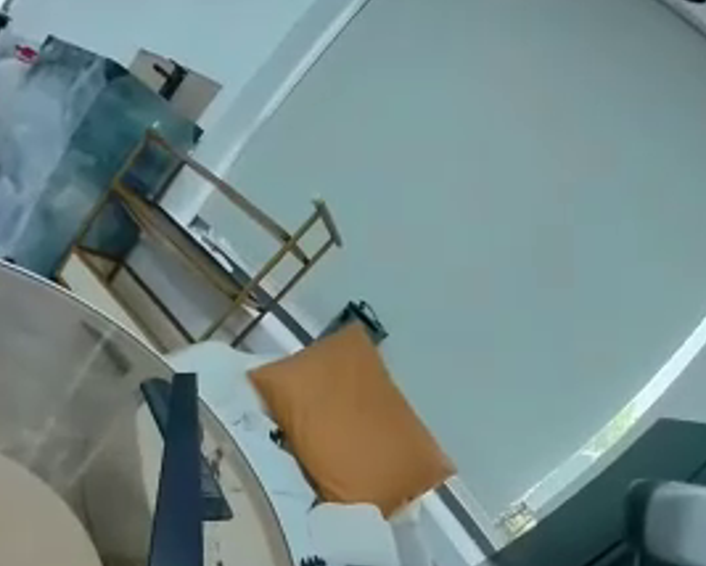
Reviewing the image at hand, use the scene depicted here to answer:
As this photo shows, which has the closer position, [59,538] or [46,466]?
[59,538]

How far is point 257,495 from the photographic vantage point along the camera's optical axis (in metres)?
0.403

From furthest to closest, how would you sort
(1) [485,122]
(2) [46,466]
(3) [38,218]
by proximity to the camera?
(1) [485,122], (3) [38,218], (2) [46,466]

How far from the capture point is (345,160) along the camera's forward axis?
67.95 inches

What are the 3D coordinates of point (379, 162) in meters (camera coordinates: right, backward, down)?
(0.113, -1.698, -0.458)

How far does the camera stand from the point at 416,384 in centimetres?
152.4

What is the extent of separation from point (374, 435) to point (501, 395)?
59.7 centimetres

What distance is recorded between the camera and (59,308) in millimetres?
414

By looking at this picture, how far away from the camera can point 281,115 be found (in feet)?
5.940

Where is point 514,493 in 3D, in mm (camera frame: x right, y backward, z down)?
(630, -1397, 684)

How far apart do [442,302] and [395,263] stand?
0.724 ft

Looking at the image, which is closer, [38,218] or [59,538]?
[59,538]

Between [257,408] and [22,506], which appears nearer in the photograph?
[22,506]

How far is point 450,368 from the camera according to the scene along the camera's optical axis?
1.516m

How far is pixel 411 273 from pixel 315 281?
35.6 cm

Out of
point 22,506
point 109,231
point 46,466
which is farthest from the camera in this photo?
point 109,231

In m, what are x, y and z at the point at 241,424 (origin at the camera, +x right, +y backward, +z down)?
(-0.262, -0.948, 0.348)

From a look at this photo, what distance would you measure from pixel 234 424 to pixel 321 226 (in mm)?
957

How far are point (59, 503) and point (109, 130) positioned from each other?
48.13 inches

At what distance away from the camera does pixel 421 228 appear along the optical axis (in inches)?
63.92

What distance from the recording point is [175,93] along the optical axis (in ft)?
5.342

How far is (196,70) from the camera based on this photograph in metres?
1.689

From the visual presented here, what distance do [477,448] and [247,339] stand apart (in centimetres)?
90.8
